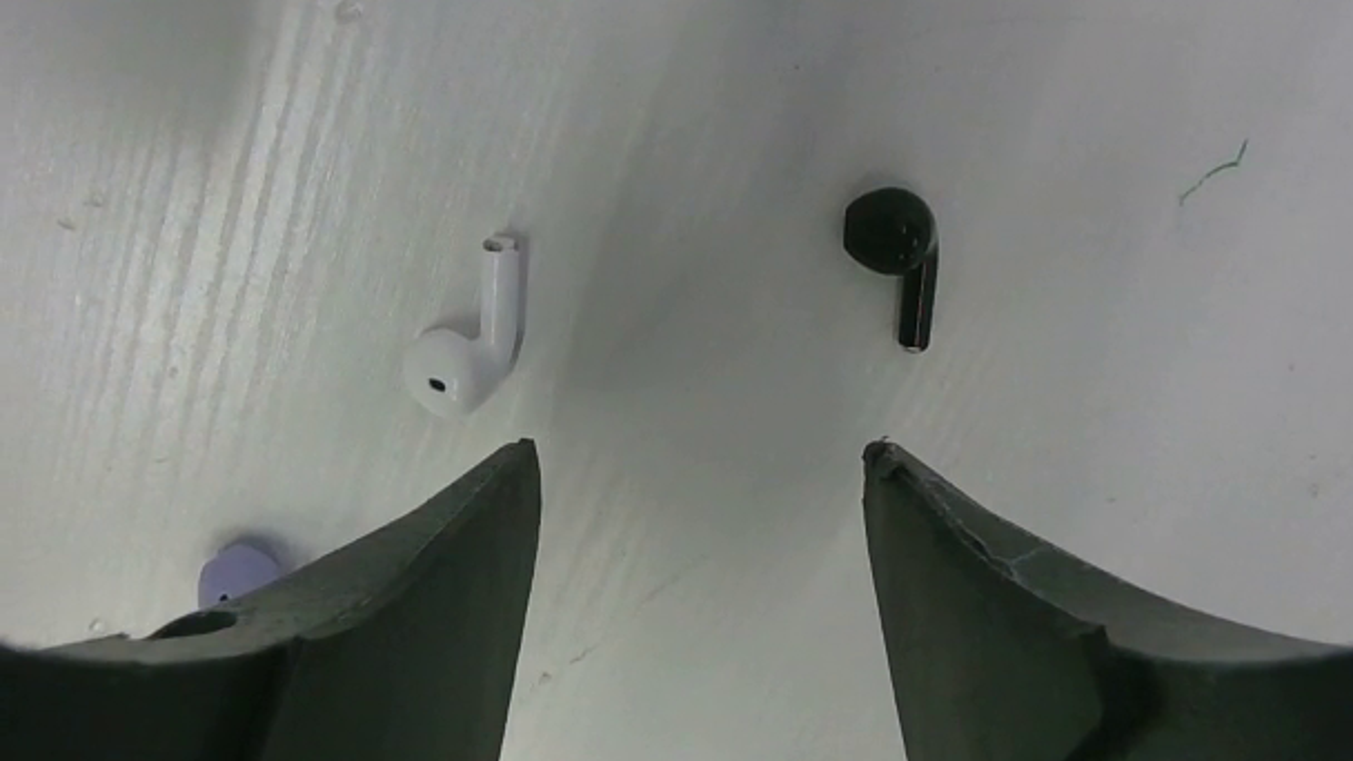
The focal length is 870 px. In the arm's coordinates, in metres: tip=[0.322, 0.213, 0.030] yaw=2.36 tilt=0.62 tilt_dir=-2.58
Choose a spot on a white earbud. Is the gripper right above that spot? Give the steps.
White earbud: pixel (452, 370)
Spot straight below the gripper: (685, 418)
Error right in the picture ≈ -0.042 m
Error up in the picture ≈ 0.011 m
Picture right, in the arm's axes = (cos(yaw), sin(yaw)) = (cos(2.36), sin(2.36)) = (-0.710, 0.704)
Picture up, in the arm's axes = (-sin(yaw), cos(yaw)) = (-0.704, -0.710)
Move = error right × picture right + error up × picture up = -0.042 × (-0.710, 0.704) + 0.011 × (-0.704, -0.710) = (0.022, -0.037) m
Goal = tip + move = (0.322, 0.213) + (0.022, -0.037) = (0.344, 0.176) m
Distance to move = √(0.022² + (-0.037)²) = 0.043 m
Lined up (within 0.02 m)? 0.043 ≥ 0.02, so no
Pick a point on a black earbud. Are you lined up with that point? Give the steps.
Black earbud: pixel (893, 236)
Spot straight below the gripper: (685, 418)
Error right in the picture ≈ 0.035 m
Error up in the picture ≈ 0.035 m
Picture right, in the arm's axes = (cos(yaw), sin(yaw)) = (cos(2.36), sin(2.36)) = (-0.710, 0.704)
Picture up, in the arm's axes = (-sin(yaw), cos(yaw)) = (-0.704, -0.710)
Move = error right × picture right + error up × picture up = 0.035 × (-0.710, 0.704) + 0.035 × (-0.704, -0.710) = (-0.049, 0.000) m
Goal = tip + move = (0.322, 0.213) + (-0.049, 0.000) = (0.273, 0.213) m
Distance to move = √((-0.049)² + 0.000²) = 0.049 m
Lined up (within 0.02 m)? 0.049 ≥ 0.02, so no
